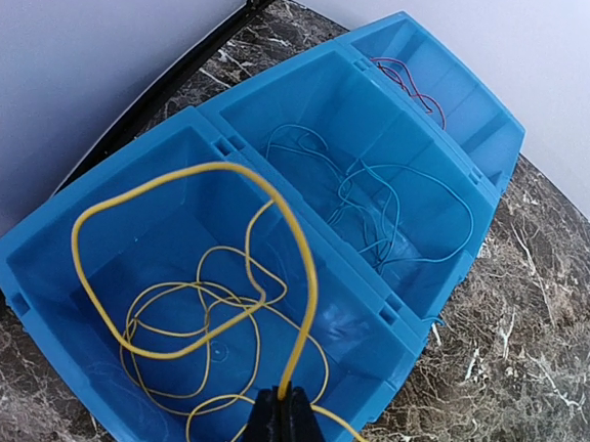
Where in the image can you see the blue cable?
[385,205]

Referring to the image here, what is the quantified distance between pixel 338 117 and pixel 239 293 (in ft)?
0.595

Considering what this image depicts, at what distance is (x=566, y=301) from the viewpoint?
1.413 ft

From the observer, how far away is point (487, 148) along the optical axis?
1.244 ft

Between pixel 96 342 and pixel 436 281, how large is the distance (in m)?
0.287

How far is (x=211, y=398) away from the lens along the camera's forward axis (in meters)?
0.241

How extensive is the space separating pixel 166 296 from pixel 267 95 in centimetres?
17.3

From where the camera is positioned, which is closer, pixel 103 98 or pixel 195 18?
pixel 103 98

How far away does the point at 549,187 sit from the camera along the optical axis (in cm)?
52.4

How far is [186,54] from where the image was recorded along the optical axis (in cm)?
42.2

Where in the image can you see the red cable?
(413, 85)

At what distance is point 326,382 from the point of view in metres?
0.251

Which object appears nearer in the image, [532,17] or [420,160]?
[420,160]

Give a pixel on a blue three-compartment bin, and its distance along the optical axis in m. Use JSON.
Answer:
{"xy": [360, 322], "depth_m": 0.204}

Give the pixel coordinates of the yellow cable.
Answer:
[175, 322]

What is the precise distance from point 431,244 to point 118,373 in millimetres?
291

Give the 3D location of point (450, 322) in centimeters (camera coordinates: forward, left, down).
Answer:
(34.2, -16.7, 10.9)

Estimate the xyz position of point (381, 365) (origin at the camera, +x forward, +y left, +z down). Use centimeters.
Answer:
(22.1, -6.0, 9.8)

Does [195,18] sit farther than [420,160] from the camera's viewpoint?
Yes

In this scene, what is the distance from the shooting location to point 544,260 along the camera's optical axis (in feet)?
1.447

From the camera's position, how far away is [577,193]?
557mm
